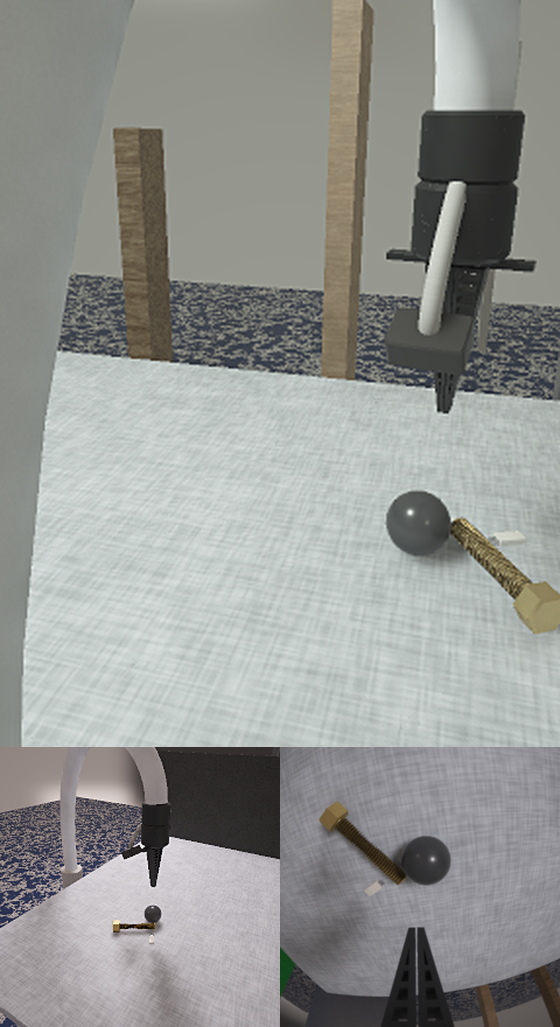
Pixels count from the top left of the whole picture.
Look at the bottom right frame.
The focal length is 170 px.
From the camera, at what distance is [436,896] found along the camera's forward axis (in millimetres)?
251

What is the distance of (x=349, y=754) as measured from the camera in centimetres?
14.5

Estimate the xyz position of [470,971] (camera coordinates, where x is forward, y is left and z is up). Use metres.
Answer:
(0.374, -0.126, -0.210)

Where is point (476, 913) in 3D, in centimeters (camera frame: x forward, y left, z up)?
(27.3, -9.6, -4.5)

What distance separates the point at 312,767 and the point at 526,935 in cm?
48.7

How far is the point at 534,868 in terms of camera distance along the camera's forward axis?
0.758ft

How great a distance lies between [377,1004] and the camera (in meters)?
1.036

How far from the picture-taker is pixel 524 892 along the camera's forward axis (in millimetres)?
254

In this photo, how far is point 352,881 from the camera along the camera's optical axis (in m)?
0.234

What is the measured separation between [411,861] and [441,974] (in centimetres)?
32.2

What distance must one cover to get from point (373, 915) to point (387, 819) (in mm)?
154

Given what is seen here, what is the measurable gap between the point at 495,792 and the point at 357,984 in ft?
1.763

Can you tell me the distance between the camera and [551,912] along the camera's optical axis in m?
0.285

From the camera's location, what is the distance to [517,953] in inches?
13.82

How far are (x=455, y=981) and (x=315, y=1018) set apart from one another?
1.364 metres

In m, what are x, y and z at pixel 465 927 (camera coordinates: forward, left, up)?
(0.289, -0.082, -0.073)

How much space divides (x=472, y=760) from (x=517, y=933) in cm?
32.8

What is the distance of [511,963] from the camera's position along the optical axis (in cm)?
37.6
